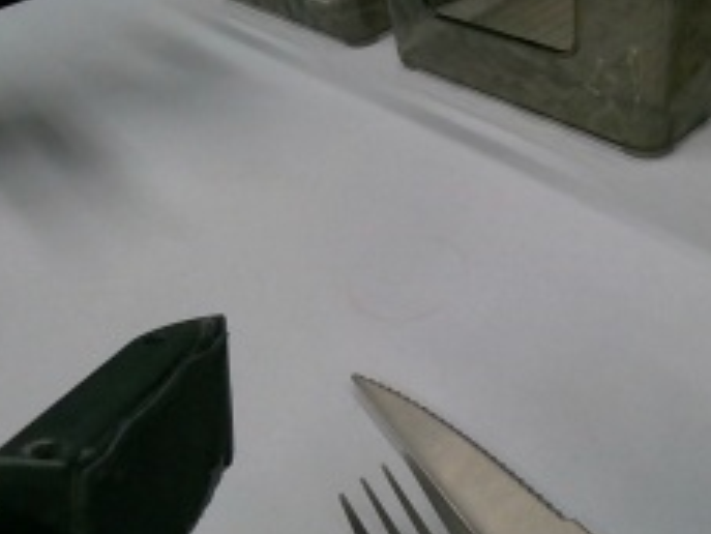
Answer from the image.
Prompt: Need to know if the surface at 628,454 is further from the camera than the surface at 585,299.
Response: No

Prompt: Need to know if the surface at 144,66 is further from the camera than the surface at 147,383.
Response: Yes

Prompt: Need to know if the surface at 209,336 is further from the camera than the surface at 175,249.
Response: No

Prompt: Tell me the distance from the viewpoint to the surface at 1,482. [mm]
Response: ~64 mm

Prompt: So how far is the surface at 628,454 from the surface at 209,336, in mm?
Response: ~110 mm

